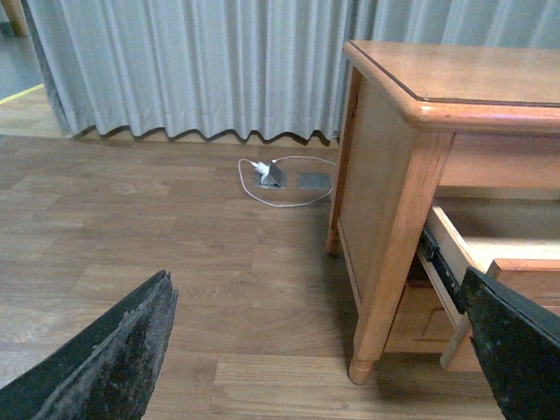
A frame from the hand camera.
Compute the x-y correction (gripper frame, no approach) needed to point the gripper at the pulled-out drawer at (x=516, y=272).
The alignment correction needed for the pulled-out drawer at (x=516, y=272) in gripper coordinates is 7.0 in right and 4.3 in down.
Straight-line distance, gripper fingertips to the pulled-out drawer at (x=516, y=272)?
The fingertips are 9.8 in from the pulled-out drawer at (x=516, y=272).
